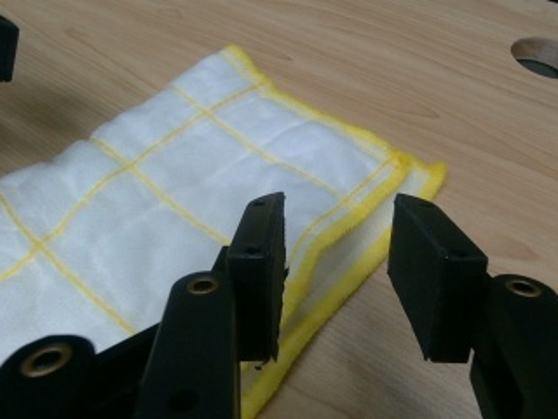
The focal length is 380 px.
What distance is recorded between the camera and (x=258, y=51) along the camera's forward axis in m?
0.246

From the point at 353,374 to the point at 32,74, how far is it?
243 mm

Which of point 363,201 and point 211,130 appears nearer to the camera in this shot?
point 363,201

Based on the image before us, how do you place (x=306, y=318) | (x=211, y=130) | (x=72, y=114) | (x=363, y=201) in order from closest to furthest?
(x=306, y=318) → (x=363, y=201) → (x=211, y=130) → (x=72, y=114)

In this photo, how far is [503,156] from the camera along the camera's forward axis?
18.9cm

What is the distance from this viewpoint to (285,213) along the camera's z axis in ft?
0.510

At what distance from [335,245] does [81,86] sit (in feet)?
0.579

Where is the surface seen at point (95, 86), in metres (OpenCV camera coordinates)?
(-0.106, -0.071, 0.225)

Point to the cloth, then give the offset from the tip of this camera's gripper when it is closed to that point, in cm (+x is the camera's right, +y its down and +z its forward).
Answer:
[149,201], offset (-6.7, -1.0, 4.4)

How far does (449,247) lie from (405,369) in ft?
0.254

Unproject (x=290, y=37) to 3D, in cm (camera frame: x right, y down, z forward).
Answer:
(0.8, -11.7, 25.6)

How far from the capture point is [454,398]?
0.124m

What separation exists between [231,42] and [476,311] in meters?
0.235

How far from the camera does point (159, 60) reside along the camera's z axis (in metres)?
0.241

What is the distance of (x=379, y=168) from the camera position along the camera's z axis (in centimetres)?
17.2

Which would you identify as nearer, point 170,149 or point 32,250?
point 32,250

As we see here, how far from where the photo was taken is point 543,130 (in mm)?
201

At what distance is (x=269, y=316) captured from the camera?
7.5 centimetres
